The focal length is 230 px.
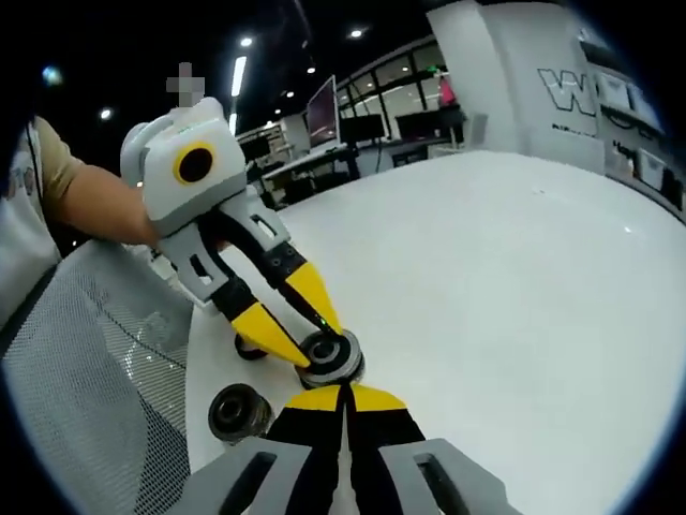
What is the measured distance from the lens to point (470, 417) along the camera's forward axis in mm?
85

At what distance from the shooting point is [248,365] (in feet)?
0.512

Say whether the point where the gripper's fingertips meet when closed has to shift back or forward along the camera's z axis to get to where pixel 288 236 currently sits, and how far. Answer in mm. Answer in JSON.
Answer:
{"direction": "forward", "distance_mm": 21}

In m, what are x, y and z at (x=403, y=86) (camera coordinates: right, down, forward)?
(0.830, -2.667, 2.348)

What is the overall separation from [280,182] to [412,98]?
2300 mm

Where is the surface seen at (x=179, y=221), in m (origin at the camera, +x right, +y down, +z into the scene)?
(-0.104, -0.032, 0.112)

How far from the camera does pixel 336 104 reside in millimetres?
516

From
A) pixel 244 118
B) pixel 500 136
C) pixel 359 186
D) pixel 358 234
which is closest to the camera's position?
pixel 358 234

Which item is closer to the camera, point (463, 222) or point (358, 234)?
point (463, 222)

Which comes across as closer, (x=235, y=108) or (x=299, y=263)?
(x=299, y=263)

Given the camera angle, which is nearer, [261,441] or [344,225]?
[261,441]

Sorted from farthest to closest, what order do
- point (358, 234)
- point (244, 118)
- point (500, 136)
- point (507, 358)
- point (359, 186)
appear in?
point (244, 118), point (500, 136), point (359, 186), point (358, 234), point (507, 358)

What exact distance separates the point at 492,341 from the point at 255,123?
454.2 cm

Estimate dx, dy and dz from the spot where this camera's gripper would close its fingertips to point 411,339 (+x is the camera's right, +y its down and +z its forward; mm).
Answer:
(39, -18, 15)

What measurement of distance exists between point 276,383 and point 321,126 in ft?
2.567

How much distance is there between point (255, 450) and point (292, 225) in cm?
40.0

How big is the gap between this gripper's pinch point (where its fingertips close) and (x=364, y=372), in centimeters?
0.9

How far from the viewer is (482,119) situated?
1316 millimetres

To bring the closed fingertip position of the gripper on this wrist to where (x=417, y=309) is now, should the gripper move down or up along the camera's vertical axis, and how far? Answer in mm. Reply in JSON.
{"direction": "up", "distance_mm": 34}

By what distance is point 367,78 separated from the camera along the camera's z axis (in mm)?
2698

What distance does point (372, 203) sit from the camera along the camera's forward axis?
0.401 metres

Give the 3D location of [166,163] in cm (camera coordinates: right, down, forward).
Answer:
(-9.7, -5.9, 8.3)

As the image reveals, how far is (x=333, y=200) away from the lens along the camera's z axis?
495mm

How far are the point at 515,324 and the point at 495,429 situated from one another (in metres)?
0.075

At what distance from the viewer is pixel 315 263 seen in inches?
10.30

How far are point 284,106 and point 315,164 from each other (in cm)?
390.1

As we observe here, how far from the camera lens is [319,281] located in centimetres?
13.9
